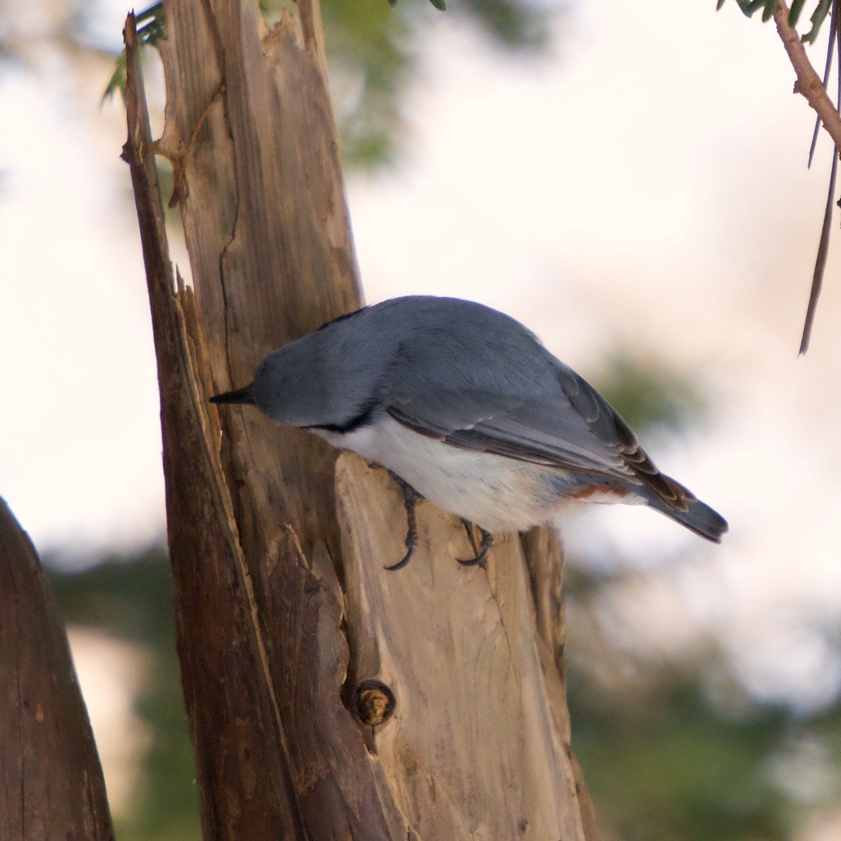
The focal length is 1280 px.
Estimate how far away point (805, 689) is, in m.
0.359
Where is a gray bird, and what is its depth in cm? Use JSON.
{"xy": [467, 417], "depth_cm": 31.1}
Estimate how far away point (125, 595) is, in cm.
37.1
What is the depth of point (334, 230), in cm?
32.2
